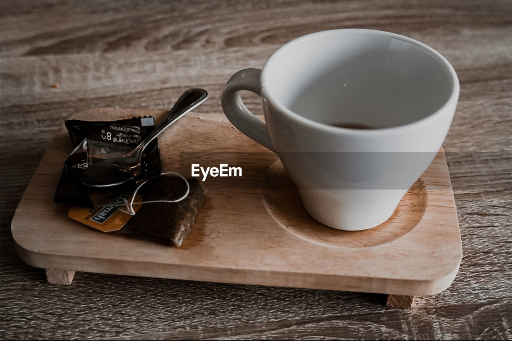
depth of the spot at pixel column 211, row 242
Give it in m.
0.400 metres from the camera.
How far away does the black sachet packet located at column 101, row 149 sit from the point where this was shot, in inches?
Roughly 18.0 inches from the viewpoint.
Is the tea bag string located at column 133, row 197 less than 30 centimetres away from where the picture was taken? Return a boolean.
False
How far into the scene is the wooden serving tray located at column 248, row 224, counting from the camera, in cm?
Roughly 41.2 centimetres.
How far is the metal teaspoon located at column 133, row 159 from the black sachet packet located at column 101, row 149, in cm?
About 2.4 centimetres.
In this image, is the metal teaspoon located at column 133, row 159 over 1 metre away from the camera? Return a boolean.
False
